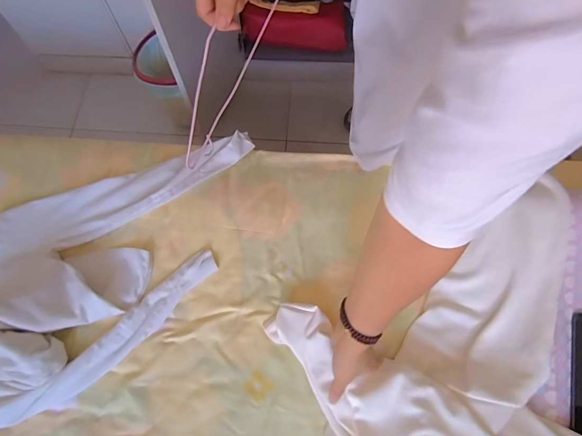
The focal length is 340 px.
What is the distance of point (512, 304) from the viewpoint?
527 mm

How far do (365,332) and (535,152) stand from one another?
271 mm

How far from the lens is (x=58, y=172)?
2.195ft

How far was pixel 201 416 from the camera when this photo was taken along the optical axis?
531 mm

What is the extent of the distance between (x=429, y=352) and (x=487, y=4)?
1.749 ft

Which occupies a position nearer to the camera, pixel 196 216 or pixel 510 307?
pixel 510 307

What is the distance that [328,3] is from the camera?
115.7 centimetres

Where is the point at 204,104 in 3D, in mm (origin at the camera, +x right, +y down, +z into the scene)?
(-267, -343, 1046)

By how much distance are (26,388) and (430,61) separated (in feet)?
2.45

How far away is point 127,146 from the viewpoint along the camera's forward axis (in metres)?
0.70

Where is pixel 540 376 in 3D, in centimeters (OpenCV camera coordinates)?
(34.0, 21.8, 48.1)

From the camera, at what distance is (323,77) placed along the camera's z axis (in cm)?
124.1

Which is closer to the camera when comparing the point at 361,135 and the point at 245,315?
the point at 245,315

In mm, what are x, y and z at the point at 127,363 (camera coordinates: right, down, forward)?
(-274, 243, 550)

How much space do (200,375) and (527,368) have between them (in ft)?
1.59

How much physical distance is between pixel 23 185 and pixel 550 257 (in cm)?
92.6

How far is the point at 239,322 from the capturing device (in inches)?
22.87

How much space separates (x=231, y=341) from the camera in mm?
571

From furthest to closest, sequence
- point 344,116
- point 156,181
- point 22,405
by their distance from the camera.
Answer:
point 344,116
point 156,181
point 22,405

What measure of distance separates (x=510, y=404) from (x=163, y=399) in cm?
51.1

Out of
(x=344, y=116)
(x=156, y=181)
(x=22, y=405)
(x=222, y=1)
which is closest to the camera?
(x=222, y=1)

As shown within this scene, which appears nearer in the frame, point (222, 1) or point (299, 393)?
point (222, 1)

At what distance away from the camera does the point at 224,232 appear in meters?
0.63
